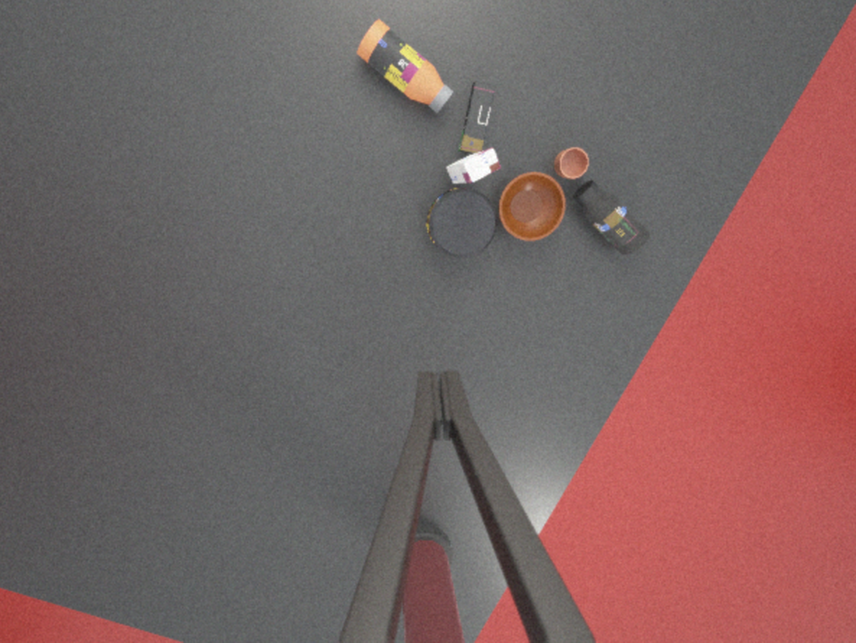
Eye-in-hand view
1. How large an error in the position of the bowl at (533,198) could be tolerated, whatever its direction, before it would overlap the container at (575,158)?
1.5 cm
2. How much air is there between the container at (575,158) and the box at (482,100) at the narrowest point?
9.7 cm
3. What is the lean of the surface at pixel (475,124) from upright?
89°
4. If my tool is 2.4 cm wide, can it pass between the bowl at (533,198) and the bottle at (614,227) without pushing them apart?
no
